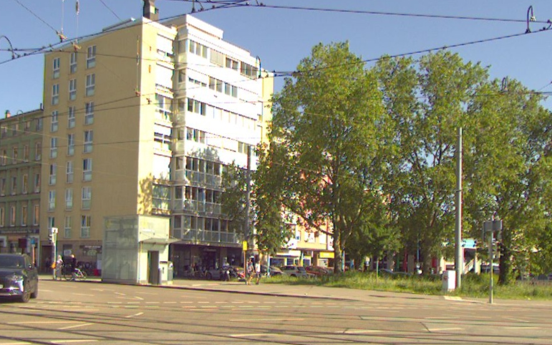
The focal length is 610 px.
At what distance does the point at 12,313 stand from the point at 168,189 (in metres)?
44.9

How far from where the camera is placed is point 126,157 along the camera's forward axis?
2200 inches

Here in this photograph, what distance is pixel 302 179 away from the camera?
2221 inches

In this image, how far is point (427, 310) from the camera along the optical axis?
1955cm

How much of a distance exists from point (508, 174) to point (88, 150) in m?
38.2

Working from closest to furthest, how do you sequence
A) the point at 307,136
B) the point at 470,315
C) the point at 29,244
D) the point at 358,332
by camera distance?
the point at 358,332 < the point at 470,315 < the point at 307,136 < the point at 29,244

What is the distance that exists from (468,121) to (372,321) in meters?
38.8

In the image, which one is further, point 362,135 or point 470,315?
point 362,135

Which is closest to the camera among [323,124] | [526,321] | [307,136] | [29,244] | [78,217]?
[526,321]

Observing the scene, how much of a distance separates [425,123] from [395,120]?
4.93 m

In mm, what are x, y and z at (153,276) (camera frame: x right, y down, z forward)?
(-8036, 6482, 39259)

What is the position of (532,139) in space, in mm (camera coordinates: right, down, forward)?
(22927, -2690, 58724)

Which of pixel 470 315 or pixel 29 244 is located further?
pixel 29 244

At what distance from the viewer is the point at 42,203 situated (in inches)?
2479

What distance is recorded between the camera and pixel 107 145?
57658mm

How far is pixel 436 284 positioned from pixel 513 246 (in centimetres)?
2183

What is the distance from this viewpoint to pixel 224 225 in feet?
206

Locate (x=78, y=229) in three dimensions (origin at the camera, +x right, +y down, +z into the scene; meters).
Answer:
(-19.65, 5.33, 59.26)

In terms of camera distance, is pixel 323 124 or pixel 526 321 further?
pixel 323 124

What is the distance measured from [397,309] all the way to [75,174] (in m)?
47.2

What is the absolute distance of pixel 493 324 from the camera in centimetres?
1553

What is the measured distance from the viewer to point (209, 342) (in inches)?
400

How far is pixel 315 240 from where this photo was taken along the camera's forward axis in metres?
79.8
